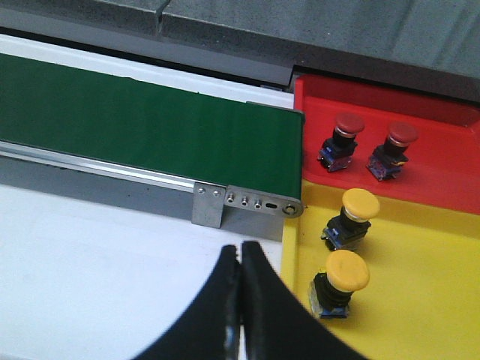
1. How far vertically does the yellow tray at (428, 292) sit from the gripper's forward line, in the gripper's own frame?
down by 18.8 cm
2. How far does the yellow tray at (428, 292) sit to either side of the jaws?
right by 19.7 cm
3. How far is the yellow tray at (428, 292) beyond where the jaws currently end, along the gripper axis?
22.7 cm
